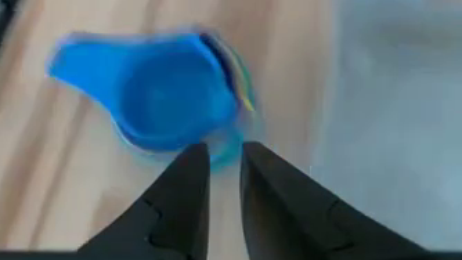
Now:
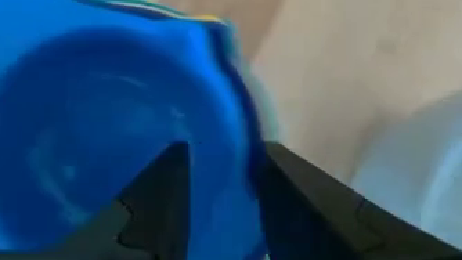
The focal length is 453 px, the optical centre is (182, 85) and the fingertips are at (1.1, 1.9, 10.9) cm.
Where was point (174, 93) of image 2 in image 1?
[197, 69]
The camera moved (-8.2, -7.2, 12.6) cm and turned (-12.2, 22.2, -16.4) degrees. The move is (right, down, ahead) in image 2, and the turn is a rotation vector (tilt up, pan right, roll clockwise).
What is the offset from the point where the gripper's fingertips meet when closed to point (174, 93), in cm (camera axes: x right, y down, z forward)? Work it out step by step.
Match in image 1: (197, 69)
Lens distortion: small
Without the rotation = (197, 69) rotated by (12.2, -22.2, 16.4) degrees = (33, -55)
Shift in y = -55 - 93 = -148 px
Pixels from centre = -55 - 85 = -140 px
Depth = (focal length * move down - pixels from centre * move ahead) / shift = (453 * (-7.2) - (-140) * 12.6) / (-148) = (-3261.6 - (-1764)) / (-148) = -1497.6 / (-148) = 10.1 cm
Right of the camera = (x - centre x) * depth / focal length = (174 - 182) * 10.1 / 453 = -0.2 cm
Down from the camera = (y - centre y) * depth / focal length = (93 - 85) * 10.1 / 453 = 0.2 cm
Offset = (right, down, depth) - fingertips = (-0.2, 0.2, 10.1) - (1.1, 1.9, 10.9) = (-1.3, -1.7, -0.8) cm
Is that point where the fingertips would close? no
